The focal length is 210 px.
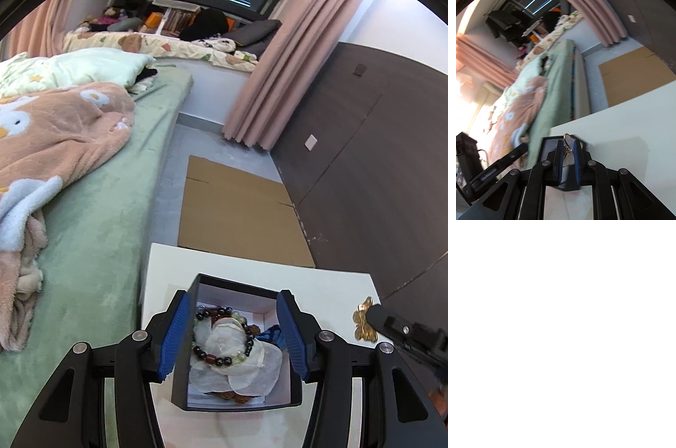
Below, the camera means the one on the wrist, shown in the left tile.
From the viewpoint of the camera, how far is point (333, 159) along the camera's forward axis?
1.002m

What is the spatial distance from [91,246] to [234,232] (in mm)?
763

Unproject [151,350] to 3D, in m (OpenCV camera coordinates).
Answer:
(-0.028, 0.047, 0.066)

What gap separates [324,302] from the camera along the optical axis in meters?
0.285

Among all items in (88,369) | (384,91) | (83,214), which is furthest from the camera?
(384,91)

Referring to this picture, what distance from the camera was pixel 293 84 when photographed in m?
1.191

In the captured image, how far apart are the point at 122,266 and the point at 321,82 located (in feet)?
5.302

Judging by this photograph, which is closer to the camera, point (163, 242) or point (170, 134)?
point (170, 134)

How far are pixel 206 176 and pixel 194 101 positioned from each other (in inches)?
27.24

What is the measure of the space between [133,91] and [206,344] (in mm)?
715

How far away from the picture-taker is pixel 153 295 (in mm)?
204

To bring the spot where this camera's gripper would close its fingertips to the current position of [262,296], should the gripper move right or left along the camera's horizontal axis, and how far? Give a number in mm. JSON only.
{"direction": "right", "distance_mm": 33}

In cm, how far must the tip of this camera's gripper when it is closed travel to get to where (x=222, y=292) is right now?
7.2

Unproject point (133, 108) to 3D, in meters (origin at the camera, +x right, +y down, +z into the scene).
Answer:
(-0.234, -0.298, 0.453)

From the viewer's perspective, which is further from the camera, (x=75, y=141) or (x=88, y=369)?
(x=75, y=141)

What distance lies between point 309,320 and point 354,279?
0.344 metres

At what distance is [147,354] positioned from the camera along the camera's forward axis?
64mm

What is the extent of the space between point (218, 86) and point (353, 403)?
1686mm

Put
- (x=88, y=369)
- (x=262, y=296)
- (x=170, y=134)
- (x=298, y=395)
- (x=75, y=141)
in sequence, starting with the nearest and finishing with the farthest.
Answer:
(x=88, y=369) → (x=298, y=395) → (x=262, y=296) → (x=75, y=141) → (x=170, y=134)

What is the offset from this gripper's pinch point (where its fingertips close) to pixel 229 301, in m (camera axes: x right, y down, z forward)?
(0.001, 0.035, 0.081)

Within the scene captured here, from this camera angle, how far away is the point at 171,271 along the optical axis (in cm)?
23.2

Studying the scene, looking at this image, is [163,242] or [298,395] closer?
[298,395]

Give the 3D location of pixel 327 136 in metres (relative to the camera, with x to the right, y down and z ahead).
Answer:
(0.594, -0.519, 1.055)

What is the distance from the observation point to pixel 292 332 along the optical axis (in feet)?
0.276

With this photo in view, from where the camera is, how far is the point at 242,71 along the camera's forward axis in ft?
3.990

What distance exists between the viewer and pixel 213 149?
4.576 ft

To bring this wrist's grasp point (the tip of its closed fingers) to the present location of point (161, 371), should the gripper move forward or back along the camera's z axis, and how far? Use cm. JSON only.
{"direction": "back", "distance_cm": 6.9}
